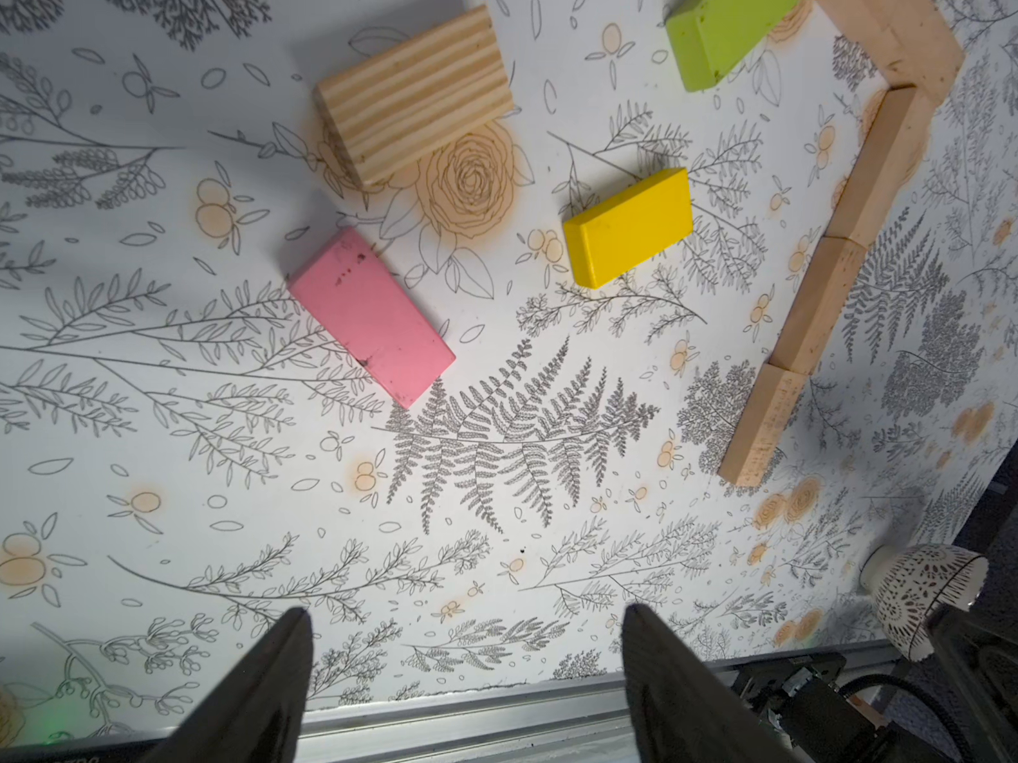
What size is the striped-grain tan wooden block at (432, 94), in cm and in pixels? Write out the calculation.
Real size ≈ 6.1 cm
Edges: (336, 142), (502, 61)
Size in pixels = √((502 − 336)² + (142 − 61)²) = 185 px
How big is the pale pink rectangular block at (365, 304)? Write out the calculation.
Real size ≈ 6.0 cm
Edges: (317, 256), (437, 378)
Size in pixels = √((437 − 317)² + (378 − 256)²) = 171 px
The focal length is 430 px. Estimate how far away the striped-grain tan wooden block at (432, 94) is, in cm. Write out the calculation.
Distance = focal length × real size / size in pixels = 430 × 6.1 / 185 = 14.2 cm
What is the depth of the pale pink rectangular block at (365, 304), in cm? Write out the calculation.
Distance = focal length × real size / size in pixels = 430 × 6.0 / 171 = 15.1 cm
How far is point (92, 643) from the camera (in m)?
0.166
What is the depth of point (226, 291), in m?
0.146
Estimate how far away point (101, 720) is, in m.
0.177
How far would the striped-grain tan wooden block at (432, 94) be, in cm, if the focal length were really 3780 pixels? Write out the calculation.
Distance = focal length × real size / size in pixels = 3780 × 6.1 / 185 = 124.6 cm
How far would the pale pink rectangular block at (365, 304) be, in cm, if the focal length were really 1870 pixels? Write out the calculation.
Distance = focal length × real size / size in pixels = 1870 × 6.0 / 171 = 65.6 cm
